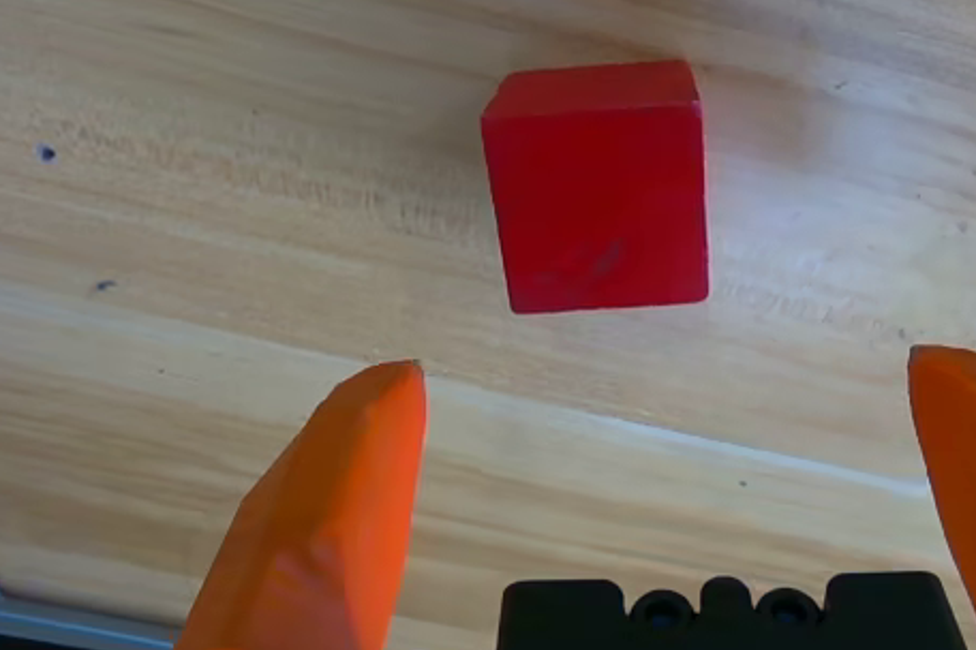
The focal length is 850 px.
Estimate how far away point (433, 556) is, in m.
0.25
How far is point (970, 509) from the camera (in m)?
0.12
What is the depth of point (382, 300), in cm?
21.2
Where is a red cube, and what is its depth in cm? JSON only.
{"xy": [600, 189], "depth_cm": 15.5}
